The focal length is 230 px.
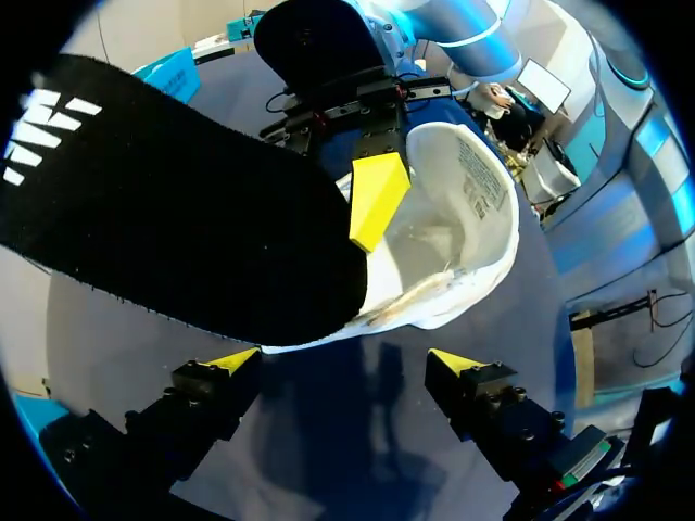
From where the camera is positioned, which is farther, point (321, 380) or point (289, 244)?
point (321, 380)

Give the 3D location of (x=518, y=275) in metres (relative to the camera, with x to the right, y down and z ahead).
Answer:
(0.230, 0.012, 0.242)

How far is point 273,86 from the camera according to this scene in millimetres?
360

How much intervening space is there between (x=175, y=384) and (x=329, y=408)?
15.4 cm

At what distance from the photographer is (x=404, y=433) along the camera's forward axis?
16.9 cm

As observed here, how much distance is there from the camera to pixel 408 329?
0.21m

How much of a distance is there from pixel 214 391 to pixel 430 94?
0.17m

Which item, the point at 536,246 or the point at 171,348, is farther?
the point at 536,246

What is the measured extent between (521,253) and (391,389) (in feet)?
0.84

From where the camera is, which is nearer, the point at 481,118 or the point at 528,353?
the point at 528,353

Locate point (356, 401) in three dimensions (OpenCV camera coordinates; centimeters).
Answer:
(1.0, 12.0, 17.9)

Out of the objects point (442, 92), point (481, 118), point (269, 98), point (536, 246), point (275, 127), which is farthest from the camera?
point (481, 118)

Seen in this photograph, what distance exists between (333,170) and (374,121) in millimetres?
180

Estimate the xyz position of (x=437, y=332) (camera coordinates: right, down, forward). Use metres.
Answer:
(0.090, 0.066, 0.208)

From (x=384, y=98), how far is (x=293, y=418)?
0.25 metres

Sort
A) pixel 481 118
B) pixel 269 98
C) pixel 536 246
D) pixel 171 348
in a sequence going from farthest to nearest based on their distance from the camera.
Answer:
1. pixel 481 118
2. pixel 269 98
3. pixel 536 246
4. pixel 171 348

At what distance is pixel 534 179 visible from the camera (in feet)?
4.23

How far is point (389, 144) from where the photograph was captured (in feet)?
0.29

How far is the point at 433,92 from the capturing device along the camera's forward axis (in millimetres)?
98

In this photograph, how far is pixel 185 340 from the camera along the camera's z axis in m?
0.18

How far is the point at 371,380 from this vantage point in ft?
0.61

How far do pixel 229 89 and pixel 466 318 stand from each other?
619 mm

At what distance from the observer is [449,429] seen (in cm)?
17.1
